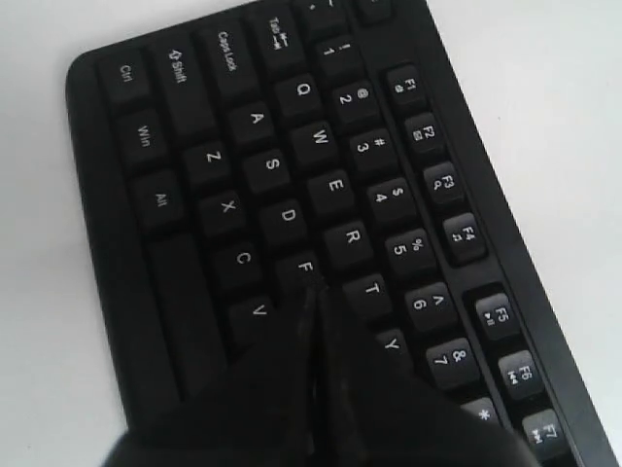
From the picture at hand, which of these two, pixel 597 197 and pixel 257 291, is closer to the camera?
pixel 257 291

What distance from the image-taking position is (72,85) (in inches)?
7.09

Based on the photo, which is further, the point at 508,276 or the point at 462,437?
the point at 508,276

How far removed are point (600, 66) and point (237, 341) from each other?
179 mm

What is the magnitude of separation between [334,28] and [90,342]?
14.5cm

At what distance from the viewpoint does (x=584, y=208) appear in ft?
0.610

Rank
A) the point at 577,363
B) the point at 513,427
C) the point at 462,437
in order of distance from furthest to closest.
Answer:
the point at 577,363 → the point at 513,427 → the point at 462,437

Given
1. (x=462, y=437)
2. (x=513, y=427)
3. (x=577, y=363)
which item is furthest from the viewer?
(x=577, y=363)

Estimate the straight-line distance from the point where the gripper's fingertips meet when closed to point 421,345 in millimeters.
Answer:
53

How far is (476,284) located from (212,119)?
0.109 metres

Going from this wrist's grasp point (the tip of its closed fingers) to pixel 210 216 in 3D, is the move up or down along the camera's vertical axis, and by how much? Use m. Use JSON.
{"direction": "up", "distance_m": 0.033}

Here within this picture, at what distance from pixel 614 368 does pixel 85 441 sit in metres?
0.188

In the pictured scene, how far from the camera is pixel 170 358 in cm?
16.0

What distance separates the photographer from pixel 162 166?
6.73 inches

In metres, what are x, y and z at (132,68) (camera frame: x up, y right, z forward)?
(0.053, -0.065, 0.177)

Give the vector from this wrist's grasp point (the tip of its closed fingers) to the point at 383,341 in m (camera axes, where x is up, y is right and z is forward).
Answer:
(-0.008, 0.022, 0.037)

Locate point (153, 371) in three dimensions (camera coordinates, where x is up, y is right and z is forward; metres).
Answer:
(-0.052, -0.052, 0.159)

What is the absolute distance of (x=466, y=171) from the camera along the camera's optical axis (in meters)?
0.170

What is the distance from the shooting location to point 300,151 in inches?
6.66

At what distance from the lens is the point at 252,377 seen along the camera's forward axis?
2.92 inches

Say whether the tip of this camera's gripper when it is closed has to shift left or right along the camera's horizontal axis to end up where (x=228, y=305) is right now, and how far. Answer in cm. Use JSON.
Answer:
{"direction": "left", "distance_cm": 2.9}

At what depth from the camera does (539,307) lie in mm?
161

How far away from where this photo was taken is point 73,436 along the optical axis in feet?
0.550

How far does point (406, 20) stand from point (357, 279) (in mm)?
99

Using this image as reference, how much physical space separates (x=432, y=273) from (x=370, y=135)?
0.053m

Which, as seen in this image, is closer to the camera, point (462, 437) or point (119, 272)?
point (462, 437)

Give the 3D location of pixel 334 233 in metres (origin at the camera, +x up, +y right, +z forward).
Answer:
(-0.006, 0.008, 0.164)
